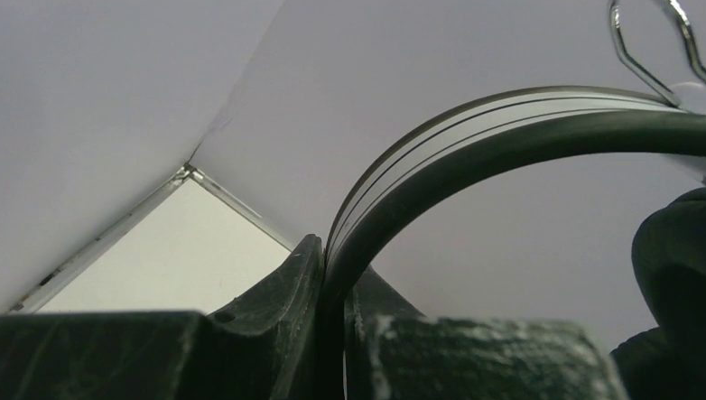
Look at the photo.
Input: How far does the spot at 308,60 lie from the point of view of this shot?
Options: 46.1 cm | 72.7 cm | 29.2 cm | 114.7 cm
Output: 72.7 cm
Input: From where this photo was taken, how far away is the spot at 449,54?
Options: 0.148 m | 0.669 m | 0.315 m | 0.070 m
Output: 0.669 m
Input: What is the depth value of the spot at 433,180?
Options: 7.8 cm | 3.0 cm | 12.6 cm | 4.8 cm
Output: 7.8 cm
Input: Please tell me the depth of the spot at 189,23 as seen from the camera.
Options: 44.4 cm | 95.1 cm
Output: 44.4 cm
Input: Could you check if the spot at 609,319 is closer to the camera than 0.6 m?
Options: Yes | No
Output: No
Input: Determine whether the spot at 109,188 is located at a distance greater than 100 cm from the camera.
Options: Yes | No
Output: No
